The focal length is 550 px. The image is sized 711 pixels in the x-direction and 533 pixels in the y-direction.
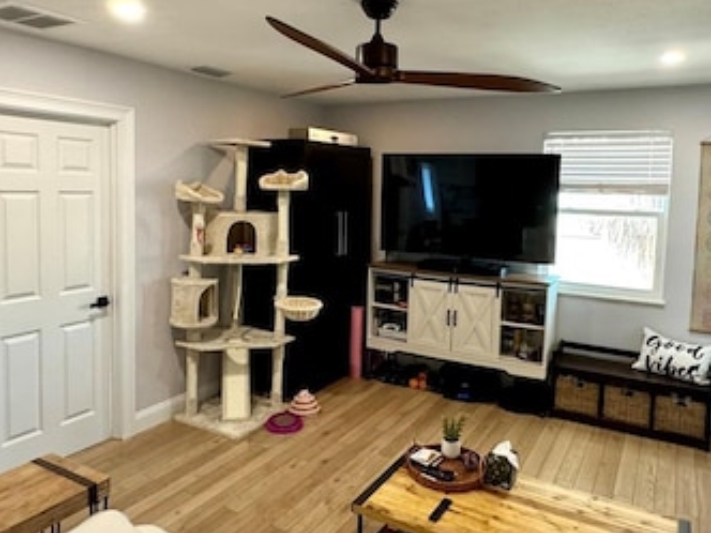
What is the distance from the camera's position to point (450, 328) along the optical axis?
14.3ft

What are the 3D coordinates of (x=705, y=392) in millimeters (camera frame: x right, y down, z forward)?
(2251, 800, 3530)

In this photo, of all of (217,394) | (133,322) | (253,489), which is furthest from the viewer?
(217,394)

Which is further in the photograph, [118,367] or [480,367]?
[480,367]

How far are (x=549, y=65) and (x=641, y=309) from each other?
1960mm

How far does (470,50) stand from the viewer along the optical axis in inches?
113

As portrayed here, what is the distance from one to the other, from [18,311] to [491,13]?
9.53ft

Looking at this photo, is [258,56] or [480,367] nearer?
[258,56]

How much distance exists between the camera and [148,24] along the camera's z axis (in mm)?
2614

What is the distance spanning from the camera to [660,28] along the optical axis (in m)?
2.41

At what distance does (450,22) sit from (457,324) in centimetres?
248

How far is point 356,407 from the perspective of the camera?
4212 millimetres

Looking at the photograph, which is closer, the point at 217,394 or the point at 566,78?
the point at 566,78

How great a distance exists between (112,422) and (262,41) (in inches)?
103

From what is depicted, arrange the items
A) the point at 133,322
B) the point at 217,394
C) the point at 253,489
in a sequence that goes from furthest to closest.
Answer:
the point at 217,394, the point at 133,322, the point at 253,489

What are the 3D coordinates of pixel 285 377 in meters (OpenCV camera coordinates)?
(-0.52, 0.83, 4.25)

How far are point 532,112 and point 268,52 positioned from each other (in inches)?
87.7

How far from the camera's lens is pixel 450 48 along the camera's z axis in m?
2.84

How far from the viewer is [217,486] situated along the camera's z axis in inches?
123

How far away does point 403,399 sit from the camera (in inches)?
173

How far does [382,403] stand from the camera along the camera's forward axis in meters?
4.31

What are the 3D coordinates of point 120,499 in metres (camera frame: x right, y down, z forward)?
(-1.20, 1.19, 2.97)

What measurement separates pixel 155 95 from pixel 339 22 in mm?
1675
